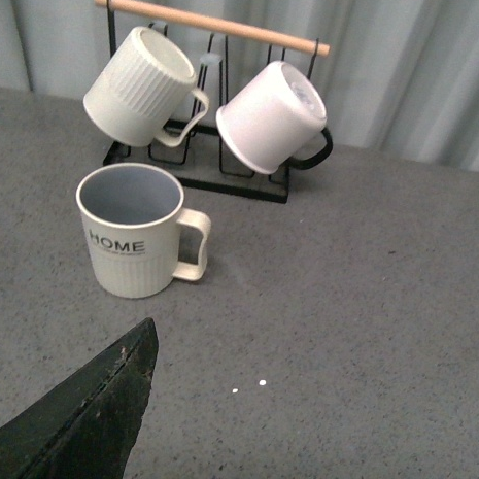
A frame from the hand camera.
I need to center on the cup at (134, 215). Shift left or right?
left

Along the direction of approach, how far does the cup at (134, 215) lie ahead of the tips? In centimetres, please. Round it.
about 28 cm

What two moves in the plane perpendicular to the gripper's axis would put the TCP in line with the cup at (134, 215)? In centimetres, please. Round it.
15 cm to the left and 11 cm down

